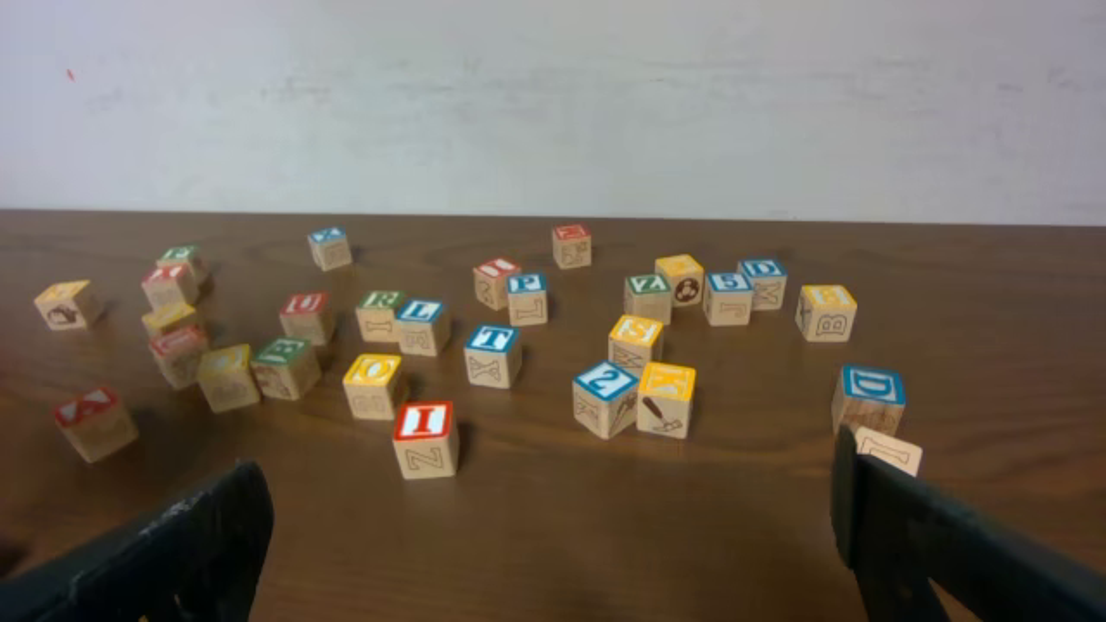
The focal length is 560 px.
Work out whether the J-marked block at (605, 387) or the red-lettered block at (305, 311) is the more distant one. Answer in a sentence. Between the J-marked block at (605, 387) and the red-lettered block at (305, 311), the object deeper in the scene is the red-lettered block.
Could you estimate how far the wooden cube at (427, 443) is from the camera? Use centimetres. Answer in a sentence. The distance between the lens and the wooden cube at (427, 443) is 29.7 centimetres.
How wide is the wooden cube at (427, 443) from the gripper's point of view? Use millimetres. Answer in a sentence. The real width of the wooden cube at (427, 443) is roughly 34 millimetres.
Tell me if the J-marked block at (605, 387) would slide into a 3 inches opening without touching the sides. Yes
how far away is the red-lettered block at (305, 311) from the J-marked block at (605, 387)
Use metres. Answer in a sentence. The Euclidean distance from the J-marked block at (605, 387) to the red-lettered block at (305, 311) measures 0.237 metres.
